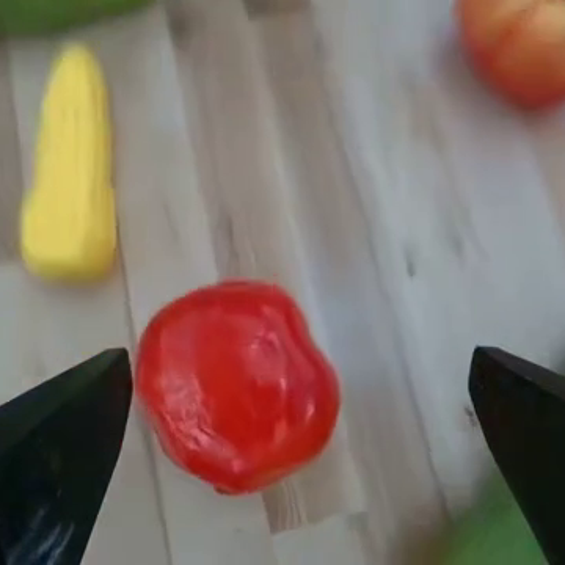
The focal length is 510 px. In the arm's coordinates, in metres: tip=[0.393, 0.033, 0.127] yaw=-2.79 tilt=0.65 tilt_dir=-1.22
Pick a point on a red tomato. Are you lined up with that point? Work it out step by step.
Red tomato: pixel (236, 375)
Spot straight below the gripper: (285, 399)
Offset right in the picture ≈ -0.017 m
Offset up in the picture ≈ 0.007 m
Picture right, in the arm's axes = (cos(yaw), sin(yaw)) = (cos(-2.79), sin(-2.79)) = (-0.939, -0.344)
Picture up, in the arm's axes = (-sin(yaw), cos(yaw)) = (0.344, -0.939)
Move = offset right × picture right + offset up × picture up = -0.017 × (-0.939, -0.344) + 0.007 × (0.344, -0.939) = (0.018, -0.001) m
Target = tip + move = (0.393, 0.033) + (0.018, -0.001) = (0.411, 0.032) m
Length of the move = √(0.018² + (-0.001)²) = 0.018 m
Lined up (within 0.02 m)? 0.018 < 0.02, so yes
